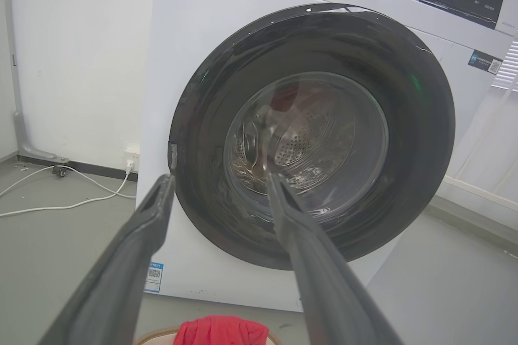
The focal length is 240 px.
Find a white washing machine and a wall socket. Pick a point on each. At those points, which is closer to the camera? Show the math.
White washing machine: pixel (324, 86), depth ≈ 39.9 cm
Wall socket: pixel (130, 156), depth ≈ 111.4 cm
Comparison: 39.9 < 111.4
Closer to the camera: white washing machine
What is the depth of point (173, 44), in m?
0.362
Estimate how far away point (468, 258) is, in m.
1.052
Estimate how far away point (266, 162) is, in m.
0.489
